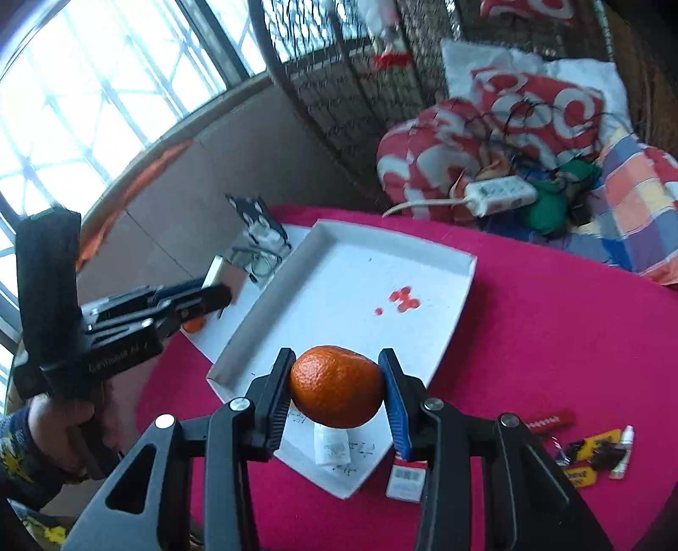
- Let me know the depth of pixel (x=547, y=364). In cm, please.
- Close to 21.2 cm.
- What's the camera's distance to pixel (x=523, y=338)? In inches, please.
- Its depth is about 9.5 in.
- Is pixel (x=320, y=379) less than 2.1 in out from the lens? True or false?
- false
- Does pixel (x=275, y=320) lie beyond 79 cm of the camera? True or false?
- false
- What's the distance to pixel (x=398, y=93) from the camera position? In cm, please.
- Pixel (x=398, y=93) sits about 51.5 cm away.
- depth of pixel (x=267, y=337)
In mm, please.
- 375 mm or so.
